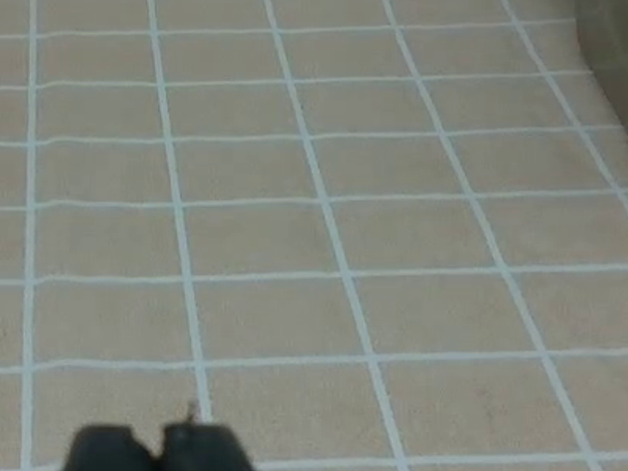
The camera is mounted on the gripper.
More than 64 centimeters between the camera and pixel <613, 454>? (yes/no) No
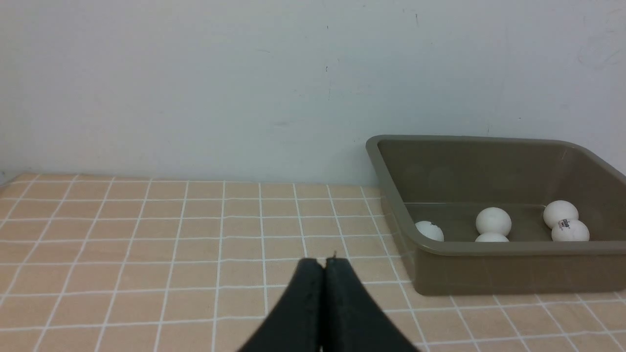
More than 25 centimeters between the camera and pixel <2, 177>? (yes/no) Yes
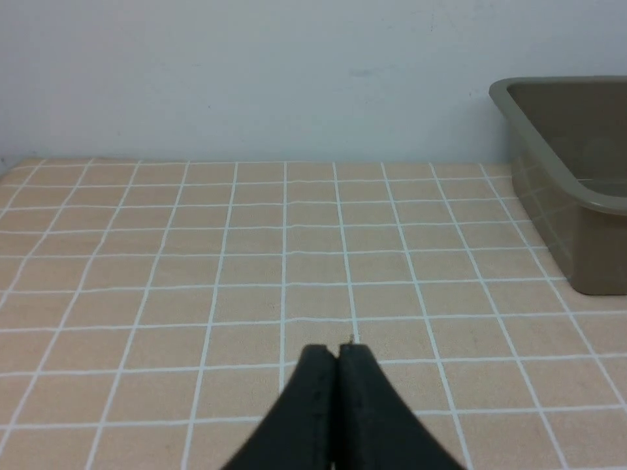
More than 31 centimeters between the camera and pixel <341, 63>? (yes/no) Yes
